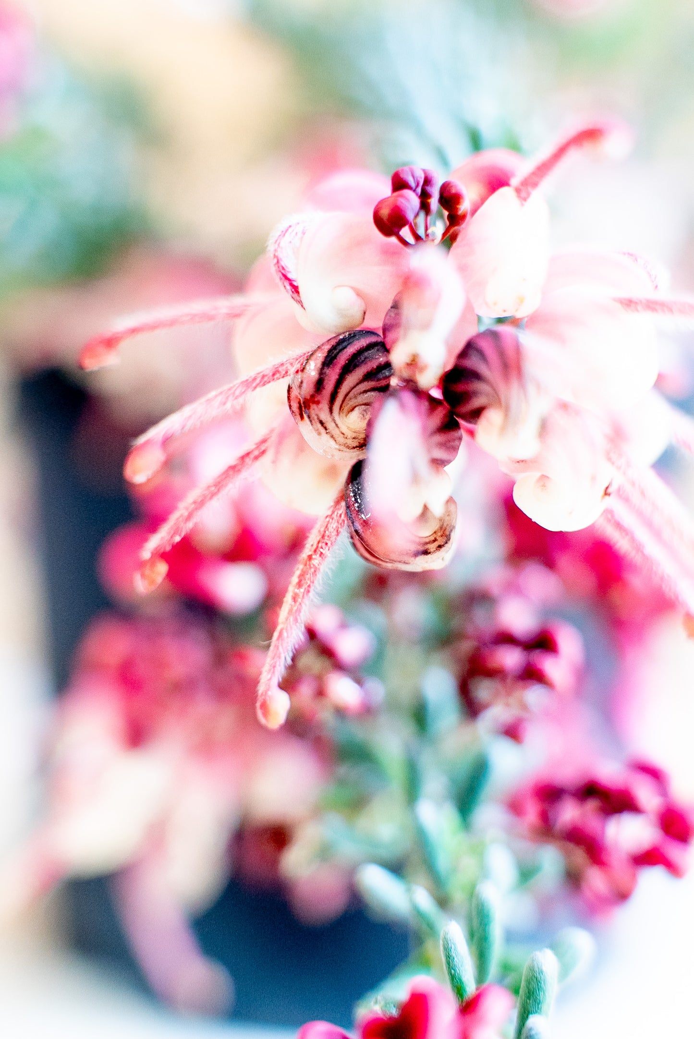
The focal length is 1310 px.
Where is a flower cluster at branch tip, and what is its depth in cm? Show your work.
Pixel: (514, 647)
Endpoints: (512, 737), (518, 571)
Size in pixels = sqrt((518 - 512)**2 + (737 - 571)**2) = 166 px
Physical size ~ 1.4 cm
Depth = focal length * physical size / size in pixels = 1310 * 1.4 / 166 = 11.0 cm
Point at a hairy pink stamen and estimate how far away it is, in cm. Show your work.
Pixel: (297, 613)
Endpoints: (262, 721), (341, 490)
Size in pixels = sqrt((341 - 262)**2 + (721 - 490)**2) = 244 px
Physical size ~ 1.6 cm
Depth = focal length * physical size / size in pixels = 1310 * 1.6 / 244 = 8.6 cm
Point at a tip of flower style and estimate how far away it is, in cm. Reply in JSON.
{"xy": [571, 141], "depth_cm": 8.6}
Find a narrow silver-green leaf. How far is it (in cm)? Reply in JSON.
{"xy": [485, 929], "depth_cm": 9.3}
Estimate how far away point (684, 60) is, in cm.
15.8
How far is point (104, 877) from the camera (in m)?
0.158
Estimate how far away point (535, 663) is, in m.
0.108
